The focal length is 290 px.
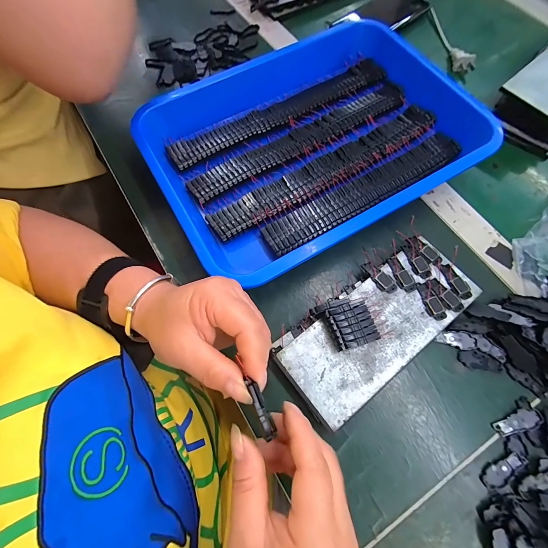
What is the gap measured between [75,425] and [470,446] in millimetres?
309

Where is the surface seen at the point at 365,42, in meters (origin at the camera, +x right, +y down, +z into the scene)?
(0.125, -0.317, 0.392)

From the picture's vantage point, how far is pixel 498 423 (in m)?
0.254

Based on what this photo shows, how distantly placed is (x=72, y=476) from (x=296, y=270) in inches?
9.29

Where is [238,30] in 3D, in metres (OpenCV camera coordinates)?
(-0.055, -0.383, 0.450)

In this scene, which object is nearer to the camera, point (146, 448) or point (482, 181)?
point (146, 448)

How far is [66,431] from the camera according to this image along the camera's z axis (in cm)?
17.4

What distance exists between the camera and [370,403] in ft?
0.861

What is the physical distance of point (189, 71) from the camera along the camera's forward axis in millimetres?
421

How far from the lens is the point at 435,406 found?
0.262 meters

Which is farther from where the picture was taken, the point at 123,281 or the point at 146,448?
the point at 123,281

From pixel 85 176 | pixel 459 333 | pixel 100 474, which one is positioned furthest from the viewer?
pixel 85 176

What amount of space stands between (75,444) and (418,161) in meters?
0.407

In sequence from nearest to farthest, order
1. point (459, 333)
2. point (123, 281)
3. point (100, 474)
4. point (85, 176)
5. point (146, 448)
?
point (100, 474) → point (146, 448) → point (123, 281) → point (459, 333) → point (85, 176)

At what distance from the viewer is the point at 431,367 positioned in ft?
0.891

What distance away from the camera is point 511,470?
0.240 meters

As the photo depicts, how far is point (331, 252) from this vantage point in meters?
0.312

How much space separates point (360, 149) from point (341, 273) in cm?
15.7

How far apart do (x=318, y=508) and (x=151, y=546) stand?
11.4cm

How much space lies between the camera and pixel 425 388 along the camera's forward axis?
26.6 cm

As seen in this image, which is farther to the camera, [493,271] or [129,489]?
[493,271]

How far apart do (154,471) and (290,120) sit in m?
0.385

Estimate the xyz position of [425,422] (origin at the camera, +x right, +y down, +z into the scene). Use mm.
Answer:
(136, 133, 256)
